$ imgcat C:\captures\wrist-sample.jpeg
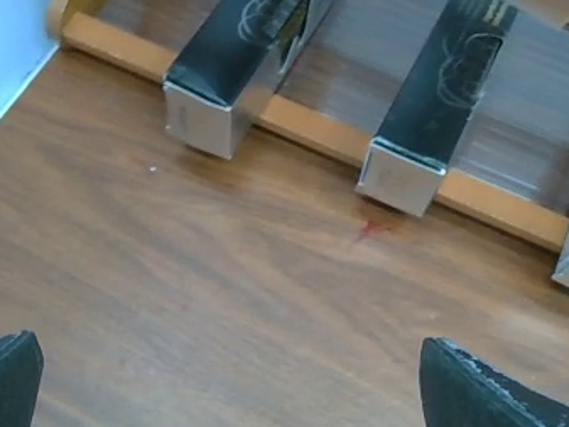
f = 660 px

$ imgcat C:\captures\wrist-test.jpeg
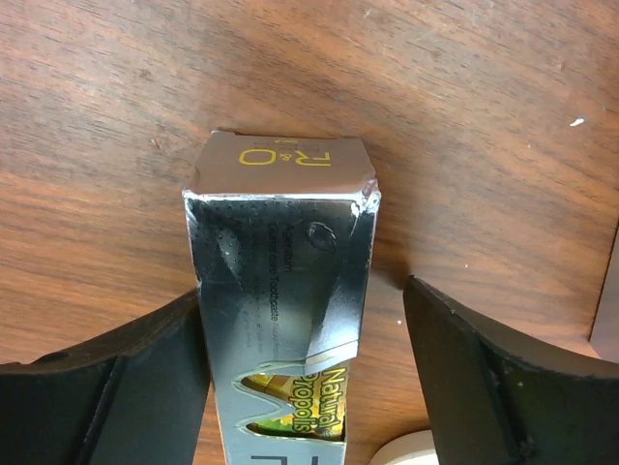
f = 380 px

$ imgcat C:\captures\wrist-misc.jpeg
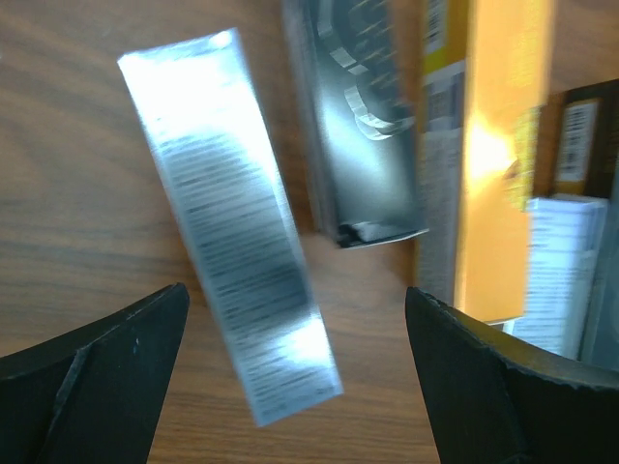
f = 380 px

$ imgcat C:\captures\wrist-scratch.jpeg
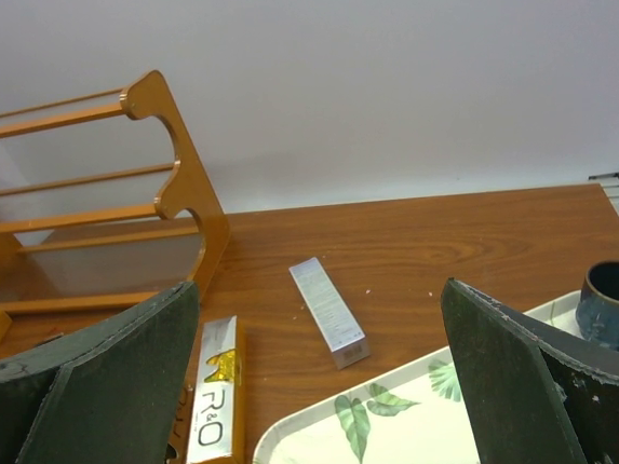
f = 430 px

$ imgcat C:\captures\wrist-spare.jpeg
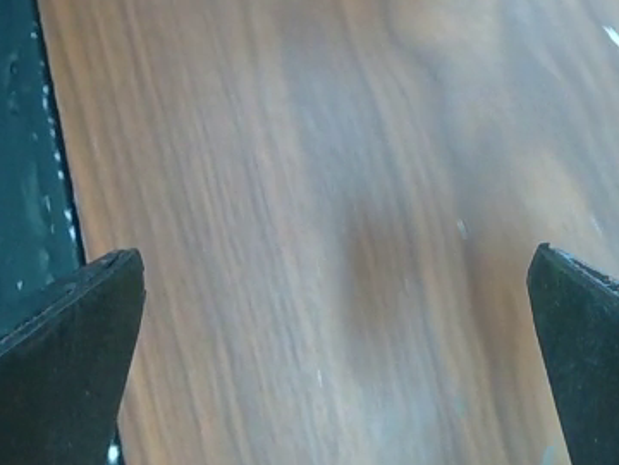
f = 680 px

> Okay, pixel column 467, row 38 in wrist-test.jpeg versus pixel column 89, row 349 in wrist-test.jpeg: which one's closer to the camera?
Going with pixel column 89, row 349 in wrist-test.jpeg.
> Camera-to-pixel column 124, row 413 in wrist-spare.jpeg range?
That's 285 mm.
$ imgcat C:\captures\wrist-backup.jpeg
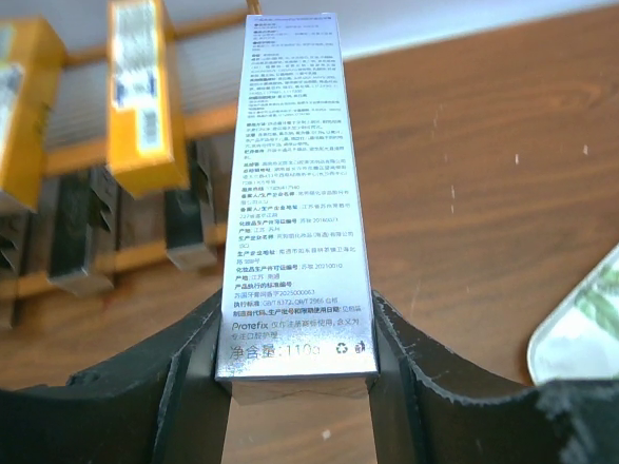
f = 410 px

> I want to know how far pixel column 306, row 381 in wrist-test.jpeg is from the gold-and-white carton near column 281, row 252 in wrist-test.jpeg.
Around 50 mm, point to point.
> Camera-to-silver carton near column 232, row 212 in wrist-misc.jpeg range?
It's about 154 mm away.
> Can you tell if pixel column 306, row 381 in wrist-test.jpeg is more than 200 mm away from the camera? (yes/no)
No
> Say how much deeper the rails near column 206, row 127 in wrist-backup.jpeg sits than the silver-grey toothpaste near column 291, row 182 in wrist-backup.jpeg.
Something like 222 mm.
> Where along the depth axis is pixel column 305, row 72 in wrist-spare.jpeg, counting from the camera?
I'd say 266 mm.
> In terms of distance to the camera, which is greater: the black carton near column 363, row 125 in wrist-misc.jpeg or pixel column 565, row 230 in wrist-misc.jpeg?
Pixel column 565, row 230 in wrist-misc.jpeg sits farther back.
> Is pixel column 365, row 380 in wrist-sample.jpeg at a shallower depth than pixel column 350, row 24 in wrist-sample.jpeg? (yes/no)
Yes
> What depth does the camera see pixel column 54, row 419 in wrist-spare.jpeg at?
It's 109 mm away.
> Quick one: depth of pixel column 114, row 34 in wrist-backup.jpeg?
It's about 361 mm away.
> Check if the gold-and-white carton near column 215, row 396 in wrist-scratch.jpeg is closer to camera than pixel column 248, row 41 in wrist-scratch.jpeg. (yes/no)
Yes
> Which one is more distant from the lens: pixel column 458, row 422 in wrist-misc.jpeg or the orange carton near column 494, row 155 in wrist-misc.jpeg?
My answer is the orange carton near column 494, row 155 in wrist-misc.jpeg.
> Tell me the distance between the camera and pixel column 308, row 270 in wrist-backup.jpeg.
The camera is 122 mm from pixel column 308, row 270 in wrist-backup.jpeg.
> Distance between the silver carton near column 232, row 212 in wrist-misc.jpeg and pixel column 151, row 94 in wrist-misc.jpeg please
53 mm or so.
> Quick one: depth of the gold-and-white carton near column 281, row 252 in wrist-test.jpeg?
It's 90 mm away.
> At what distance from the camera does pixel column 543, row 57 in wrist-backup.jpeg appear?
It's about 552 mm away.
